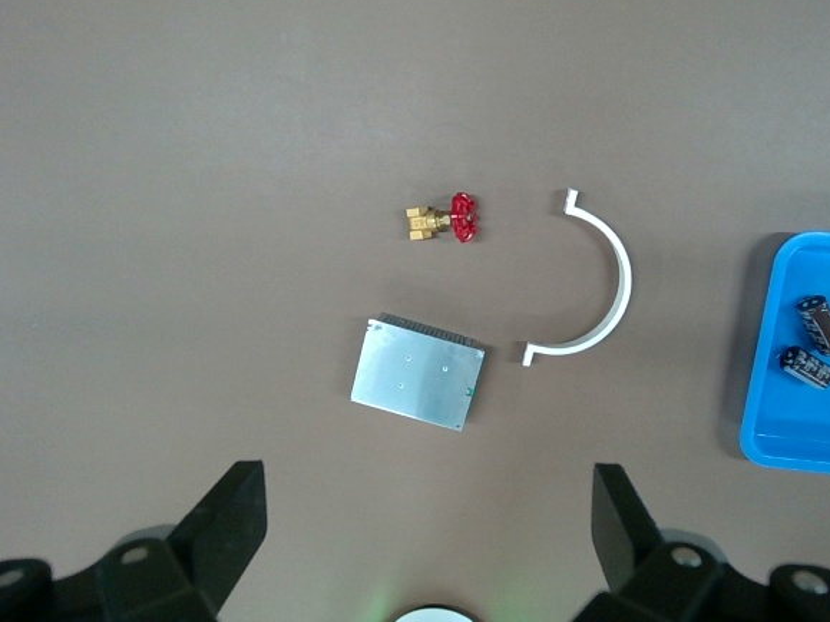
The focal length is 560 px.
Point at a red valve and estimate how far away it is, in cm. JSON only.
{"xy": [463, 217], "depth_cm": 57.0}
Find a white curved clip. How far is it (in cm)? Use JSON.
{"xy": [625, 278], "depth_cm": 58.7}
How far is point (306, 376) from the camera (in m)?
0.659
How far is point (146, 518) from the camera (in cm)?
70.9
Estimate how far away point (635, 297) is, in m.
0.616
